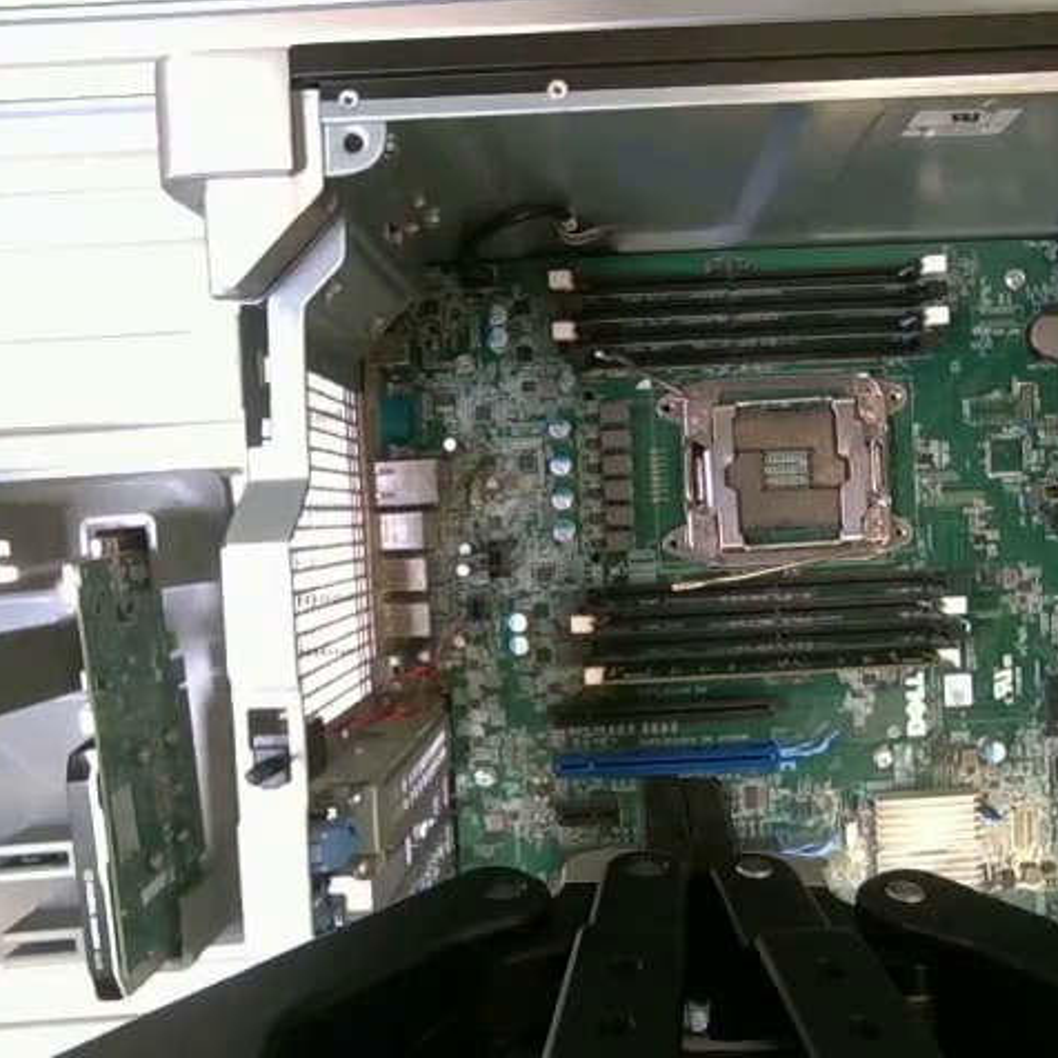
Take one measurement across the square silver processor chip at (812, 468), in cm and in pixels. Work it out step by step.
Real size ≈ 8.1 cm
Edges: (685, 473), (887, 466)
Apparent size = √((887 - 685)² + (473 - 466)²) = 202 px
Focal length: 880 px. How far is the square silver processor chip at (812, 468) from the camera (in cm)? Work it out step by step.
Depth = focal length × real size / apparent size = 880 × 8.1 / 202 = 35.3 cm
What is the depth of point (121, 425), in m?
0.38
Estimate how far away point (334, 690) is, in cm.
27.0
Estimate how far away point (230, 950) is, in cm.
36.8
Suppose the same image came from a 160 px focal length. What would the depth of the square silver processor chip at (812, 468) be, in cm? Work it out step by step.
Depth = focal length × real size / apparent size = 160 × 8.1 / 202 = 6.4 cm
